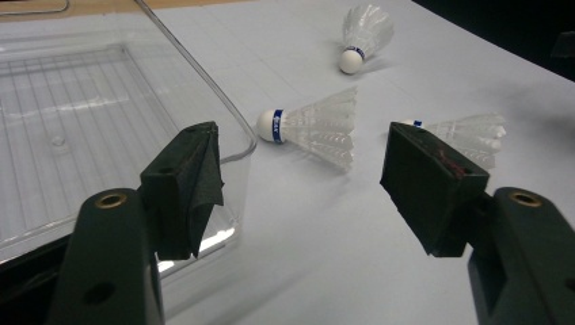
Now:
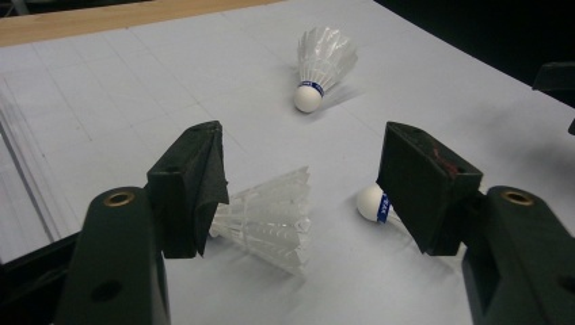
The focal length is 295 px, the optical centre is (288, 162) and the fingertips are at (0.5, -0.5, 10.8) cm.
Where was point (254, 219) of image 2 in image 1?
[316, 129]
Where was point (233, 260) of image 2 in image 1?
[295, 160]
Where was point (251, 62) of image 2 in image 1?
[302, 36]
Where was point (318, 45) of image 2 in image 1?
[361, 18]
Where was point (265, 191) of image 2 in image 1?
[324, 108]
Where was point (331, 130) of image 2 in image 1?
[369, 88]
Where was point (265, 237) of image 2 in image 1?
[325, 142]
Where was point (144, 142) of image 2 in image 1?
[223, 82]
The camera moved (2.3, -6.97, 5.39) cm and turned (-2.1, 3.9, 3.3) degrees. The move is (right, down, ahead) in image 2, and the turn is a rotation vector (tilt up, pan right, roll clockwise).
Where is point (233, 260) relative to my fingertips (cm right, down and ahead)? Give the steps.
Match in image 1: (295, 160)
Lens distortion: small
With the camera's turn undone = (295, 160) rotated by (2.1, -3.9, -3.3) degrees = (274, 149)
Disparity in y = 149 - 260 = -111 px
Pixels from centre = 149 - 162 = -13 px
Depth = (focal length * move down - pixels from centre * move ahead) / disparity = (295 * (-6.97) - (-13) * 5.39) / (-111) = (-2056.15 - (-70.07)) / (-111) = -1986.08 / (-111) = 17.9 cm
Right of the camera = (x - centre x) * depth / focal length = (233 - 288) * 17.9 / 295 = -3.3 cm
Down from the camera = (y - centre y) * depth / focal length = (260 - 162) * 17.9 / 295 = 5.9 cm
Offset = (right, down, depth) - fingertips = (-3.3, 5.9, 17.9) - (0.5, -0.5, 10.8) = (-3.8, 6.4, 7.1) cm
Would the fingertips close on that exact spot? no
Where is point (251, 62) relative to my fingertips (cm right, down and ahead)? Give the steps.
Match in image 1: (302, 36)
Lens distortion: small
With the camera's turn undone = (302, 36) rotated by (2.1, -3.9, -3.3) degrees = (274, 23)
Disparity in y = 23 - 62 = -39 px
Pixels from centre = 23 - 162 = -139 px
Depth = (focal length * move down - pixels from centre * move ahead) / disparity = (295 * (-6.97) - (-139) * 5.39) / (-39) = (-2056.15 - (-749.21)) / (-39) = -1306.94 / (-39) = 33.5 cm
Right of the camera = (x - centre x) * depth / focal length = (251 - 288) * 33.5 / 295 = -4.2 cm
Down from the camera = (y - centre y) * depth / focal length = (62 - 162) * 33.5 / 295 = -11.4 cm
Offset = (right, down, depth) - fingertips = (-4.2, -11.4, 33.5) - (0.5, -0.5, 10.8) = (-4.7, -10.9, 22.7) cm
Would the fingertips close on that exact spot? no
